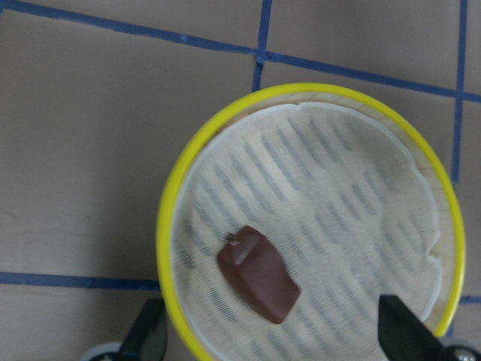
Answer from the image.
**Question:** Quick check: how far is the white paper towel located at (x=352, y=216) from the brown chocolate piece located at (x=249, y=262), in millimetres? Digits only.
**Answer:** 94

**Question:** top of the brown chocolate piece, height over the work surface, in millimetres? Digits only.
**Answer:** 99

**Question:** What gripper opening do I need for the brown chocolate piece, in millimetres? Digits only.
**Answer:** 40

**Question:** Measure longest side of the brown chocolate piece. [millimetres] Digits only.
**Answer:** 68

